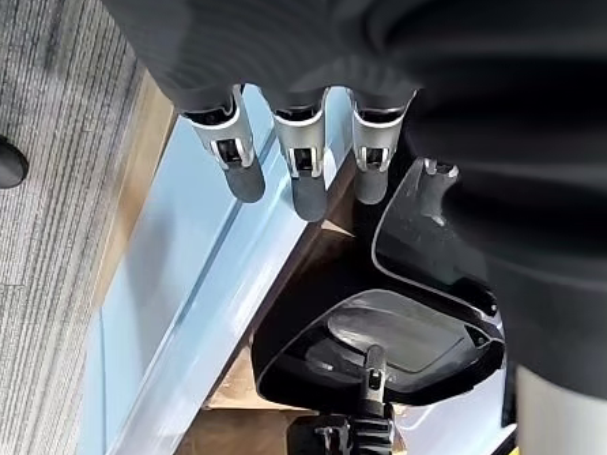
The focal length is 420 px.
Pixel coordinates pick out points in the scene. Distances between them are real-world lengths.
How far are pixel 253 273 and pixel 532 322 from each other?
14.6 centimetres

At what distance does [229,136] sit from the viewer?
0.453 feet

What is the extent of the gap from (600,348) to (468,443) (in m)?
0.582

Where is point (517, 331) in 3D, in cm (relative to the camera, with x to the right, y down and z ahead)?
(3.4, 1.6, 6.3)

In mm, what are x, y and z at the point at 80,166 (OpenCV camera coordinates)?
(-331, -86, 683)

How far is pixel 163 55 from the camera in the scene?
3.51 inches

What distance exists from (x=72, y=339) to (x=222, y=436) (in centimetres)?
56.7

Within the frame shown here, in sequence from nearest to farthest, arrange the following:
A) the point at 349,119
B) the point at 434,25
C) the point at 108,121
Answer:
the point at 434,25
the point at 349,119
the point at 108,121

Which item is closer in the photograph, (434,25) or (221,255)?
(434,25)

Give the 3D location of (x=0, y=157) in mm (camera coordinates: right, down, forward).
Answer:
(-400, -89, 614)

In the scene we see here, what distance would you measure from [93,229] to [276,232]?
0.640m

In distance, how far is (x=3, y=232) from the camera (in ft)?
2.229

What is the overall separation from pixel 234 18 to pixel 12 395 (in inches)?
38.45

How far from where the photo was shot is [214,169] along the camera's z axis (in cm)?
37.8

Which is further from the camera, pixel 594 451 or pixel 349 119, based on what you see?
pixel 349 119

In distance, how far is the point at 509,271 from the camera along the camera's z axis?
0.194 feet

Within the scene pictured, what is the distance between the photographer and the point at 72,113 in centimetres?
64.7

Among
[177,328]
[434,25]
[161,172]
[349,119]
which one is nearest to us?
[434,25]

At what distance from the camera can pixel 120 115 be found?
675 millimetres

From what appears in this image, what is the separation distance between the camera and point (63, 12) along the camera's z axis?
59.3 centimetres

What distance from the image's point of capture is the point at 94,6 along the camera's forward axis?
0.606m

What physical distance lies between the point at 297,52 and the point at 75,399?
1007mm

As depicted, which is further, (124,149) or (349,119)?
(124,149)
